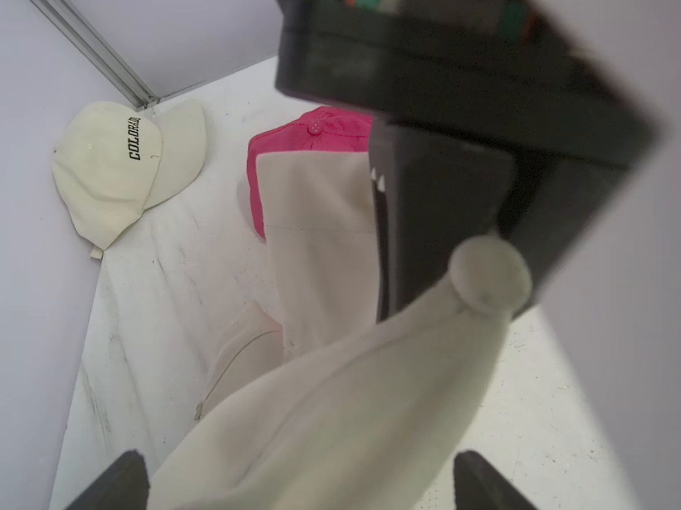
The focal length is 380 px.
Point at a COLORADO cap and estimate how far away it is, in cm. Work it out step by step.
Location: (113, 169)
Edges: (65, 204), (194, 99)
Apparent span = sqrt((194 - 65)**2 + (204 - 99)**2) = 166 px
Real span ~ 25.1 cm
Distance from the camera = focal length * real span / apparent span = 380 * 25.1 / 166 = 57.5 cm
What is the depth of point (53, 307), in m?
0.507
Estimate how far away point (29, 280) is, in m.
0.484
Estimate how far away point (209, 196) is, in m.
0.528
